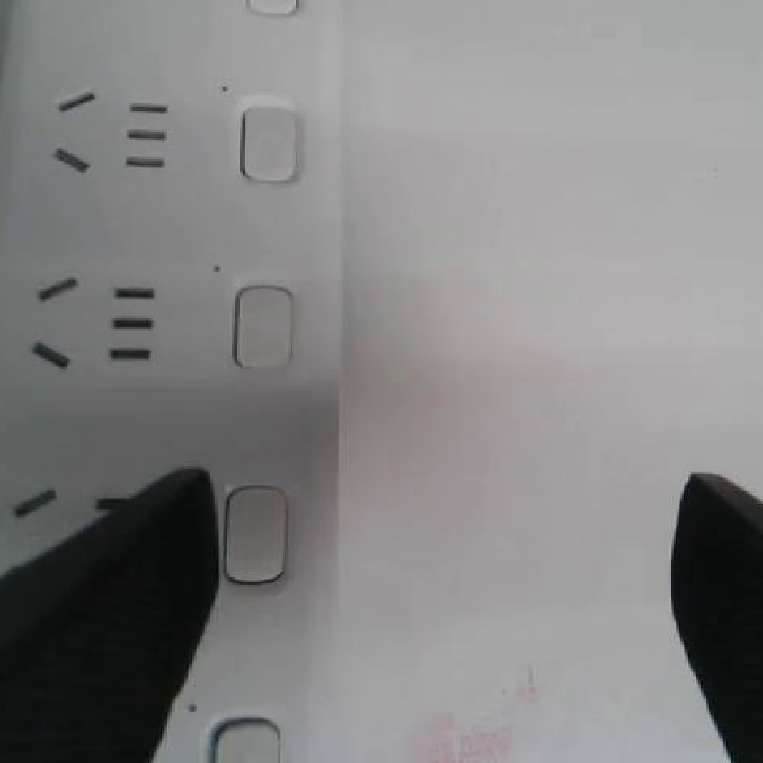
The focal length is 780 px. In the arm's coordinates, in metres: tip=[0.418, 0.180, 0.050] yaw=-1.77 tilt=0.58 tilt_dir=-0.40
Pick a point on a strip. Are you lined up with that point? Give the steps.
Strip: at (48, 496)
Spot straight below the gripper: (401, 550)
Error right in the image ≈ -0.069 m
Error up in the image ≈ 0.010 m
Image right, in the arm's axes = (cos(yaw), sin(yaw)) = (cos(-1.77), sin(-1.77)) = (-0.198, -0.980)
Image up, in the arm's axes = (-sin(yaw), cos(yaw)) = (0.980, -0.198)
Move = error right × image right + error up × image up = -0.069 × (-0.198, -0.980) + 0.010 × (0.980, -0.198) = (0.023, 0.066) m
New position = tip + move = (0.418, 0.180) + (0.023, 0.066) = (0.441, 0.246) m
Distance to move = √(0.023² + 0.066²) = 0.070 m
Lined up (within 0.02 m)? 0.070 ≥ 0.02, so no
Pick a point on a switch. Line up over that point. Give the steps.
Switch: at (271, 126)
Spot straight below the gripper: (401, 550)
Error right in the image ≈ -0.035 m
Error up in the image ≈ 0.091 m
Image right, in the arm's axes = (cos(yaw), sin(yaw)) = (cos(-1.77), sin(-1.77)) = (-0.198, -0.980)
Image up, in the arm's axes = (-sin(yaw), cos(yaw)) = (0.980, -0.198)
Move = error right × image right + error up × image up = -0.035 × (-0.198, -0.980) + 0.091 × (0.980, -0.198) = (0.096, 0.016) m
New position = tip + move = (0.418, 0.180) + (0.096, 0.016) = (0.514, 0.196) m
Distance to move = √(0.096² + 0.016²) = 0.097 m
Lined up already (within 0.02 m)? 0.097 ≥ 0.02, so no
